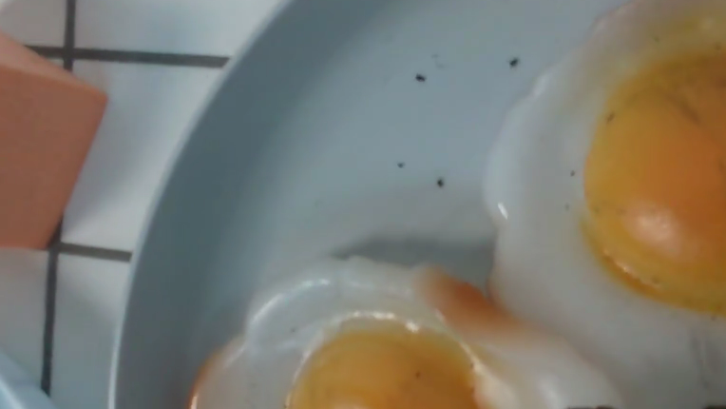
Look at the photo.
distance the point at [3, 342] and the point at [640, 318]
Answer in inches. 5.2 inches
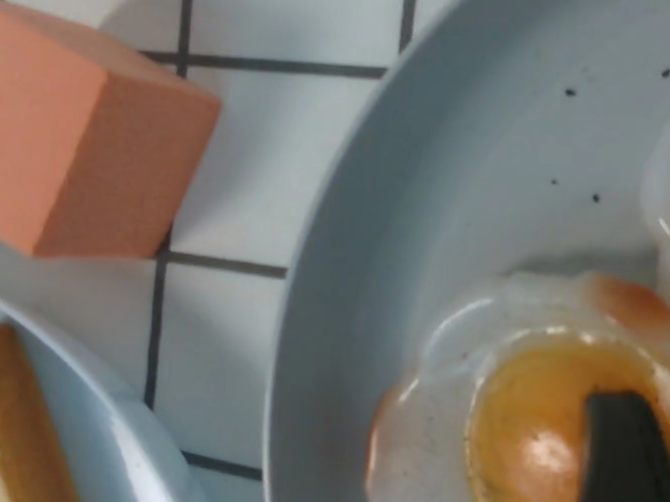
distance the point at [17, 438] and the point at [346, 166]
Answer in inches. 3.5 inches
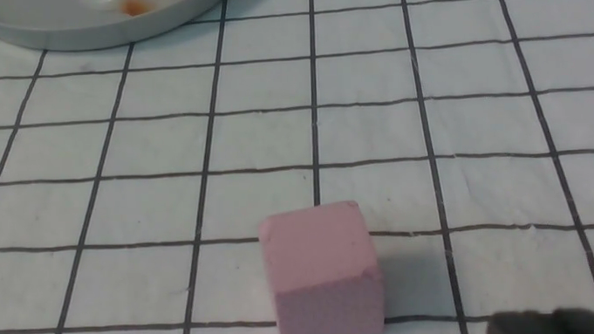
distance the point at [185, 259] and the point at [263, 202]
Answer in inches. 1.6 inches
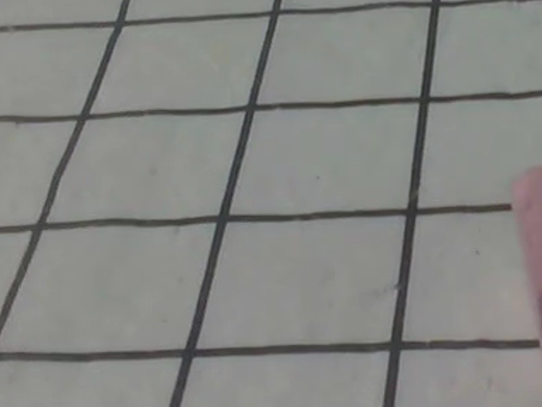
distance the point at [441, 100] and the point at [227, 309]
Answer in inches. 3.2 inches
